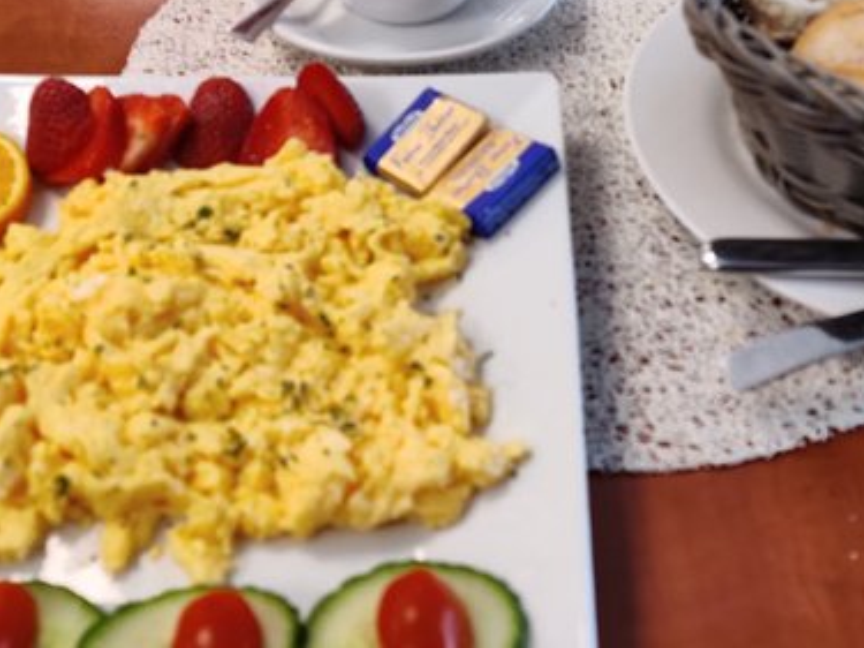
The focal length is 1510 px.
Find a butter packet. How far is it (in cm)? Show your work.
Position in the image: (496, 178)
Endpoints: (452, 204), (547, 146)
Size in pixels = √((547 - 452)² + (204 - 146)²) = 111 px
True size ≈ 4.2 cm
Depth = focal length × true size / size in pixels = 1510 × 4.2 / 111 = 57.1 cm
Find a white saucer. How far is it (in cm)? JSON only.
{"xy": [434, 40], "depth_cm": 67.9}
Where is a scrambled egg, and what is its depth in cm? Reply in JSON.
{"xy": [217, 370], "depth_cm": 50.4}
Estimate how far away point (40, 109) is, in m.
0.589
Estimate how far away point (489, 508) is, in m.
0.475
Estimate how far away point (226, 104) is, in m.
0.605
